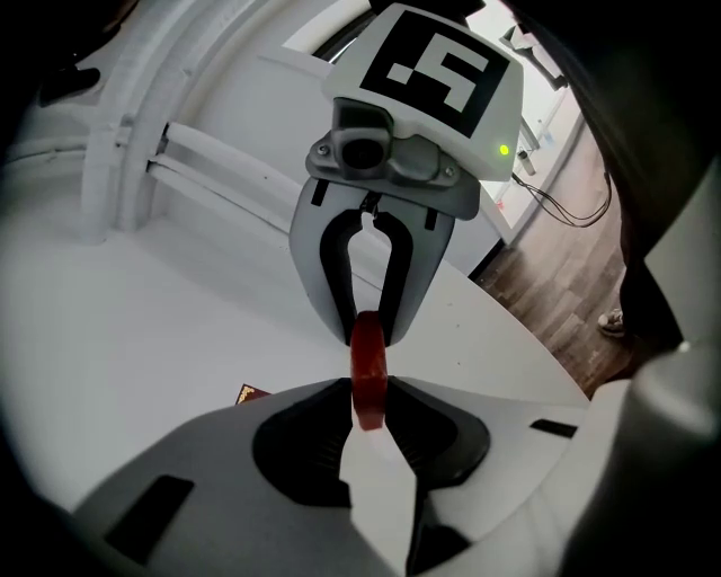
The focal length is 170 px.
estimated 3D distance, pixel (312, 351) to pixel (408, 222) = 705 mm.
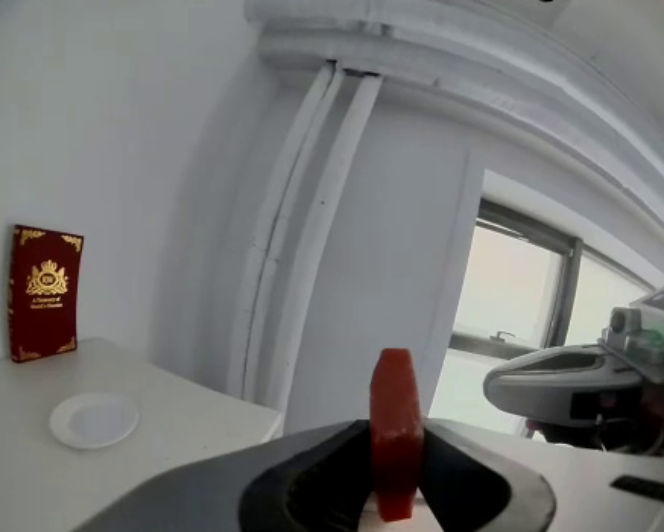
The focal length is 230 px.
estimated 3D distance, pixel (236, 427) to pixel (243, 155) = 1094 mm.
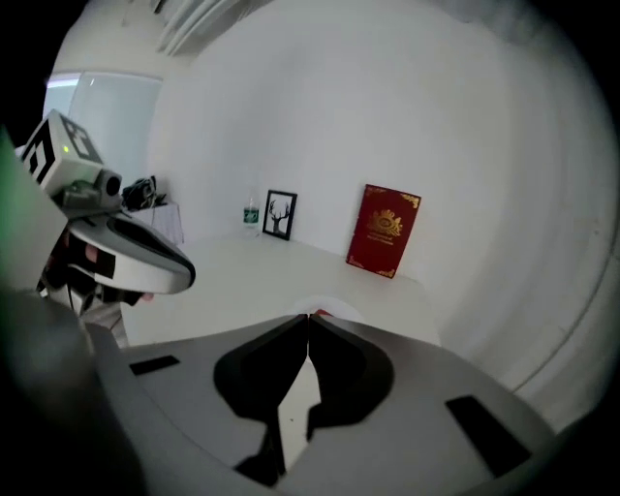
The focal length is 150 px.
estimated 3D distance, pixel (219, 292) to pixel (430, 211) = 624 mm.
